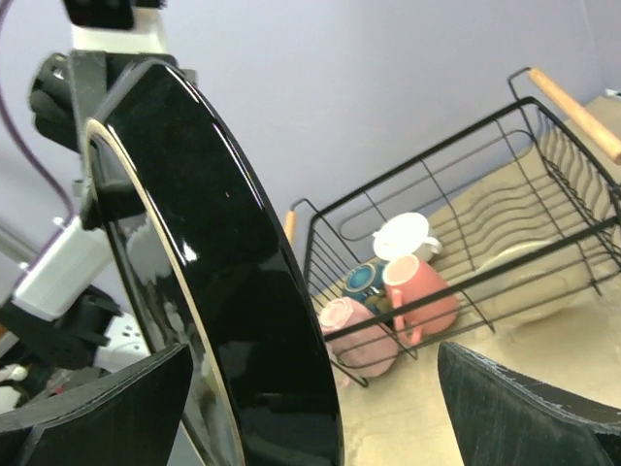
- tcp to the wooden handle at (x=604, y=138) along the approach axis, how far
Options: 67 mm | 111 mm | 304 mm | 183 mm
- 304 mm
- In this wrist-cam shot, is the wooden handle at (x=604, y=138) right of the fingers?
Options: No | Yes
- Yes
